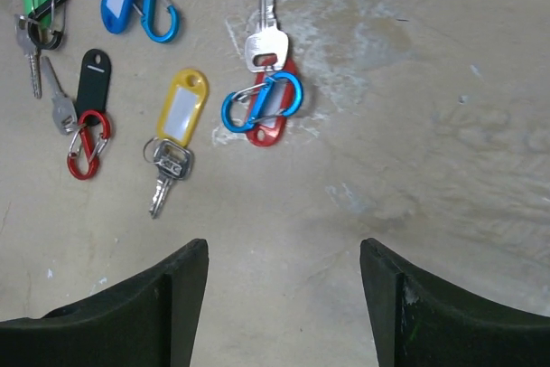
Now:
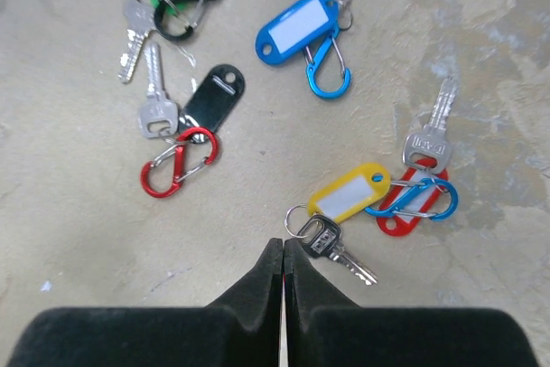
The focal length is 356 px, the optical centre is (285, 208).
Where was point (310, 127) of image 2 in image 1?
[167, 73]
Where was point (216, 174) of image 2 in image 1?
[117, 145]
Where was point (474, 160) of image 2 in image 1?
[319, 38]
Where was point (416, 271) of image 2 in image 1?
[302, 174]
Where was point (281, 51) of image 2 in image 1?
[118, 16]
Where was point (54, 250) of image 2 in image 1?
[45, 244]
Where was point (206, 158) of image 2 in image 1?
[101, 134]
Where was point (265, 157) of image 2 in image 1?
[144, 116]
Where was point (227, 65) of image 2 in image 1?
[91, 50]
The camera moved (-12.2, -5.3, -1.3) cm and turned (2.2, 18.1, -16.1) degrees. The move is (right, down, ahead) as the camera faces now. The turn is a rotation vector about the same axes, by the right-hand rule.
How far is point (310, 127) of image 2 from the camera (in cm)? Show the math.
In image 1: (167, 73)
Lens distortion: small
Corrected for the turn = (167, 73) rotated by (-2.2, -18.1, 16.1) degrees = (78, 21)
Disparity in x = 78 - 310 = -232 px
Pixels from centre = 78 - 285 = -207 px
Depth = (focal length * move right - pixels from centre * move ahead) / disparity = (356 * (-12.2) - (-207) * (-1.3)) / (-232) = (-4343.2 - 269.1) / (-232) = -4612.3 / (-232) = 19.9 cm
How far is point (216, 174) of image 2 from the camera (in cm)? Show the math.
In image 1: (117, 145)
Lens distortion: small
Corrected for the turn = (117, 145) rotated by (-2.2, -18.1, 16.1) degrees = (-16, 75)
Disparity in x = -16 - 216 = -232 px
Pixels from centre = -16 - 285 = -301 px
Depth = (focal length * move right - pixels from centre * move ahead) / disparity = (356 * (-12.2) - (-301) * (-1.3)) / (-232) = (-4343.2 - 391.3) / (-232) = -4734.5 / (-232) = 20.4 cm
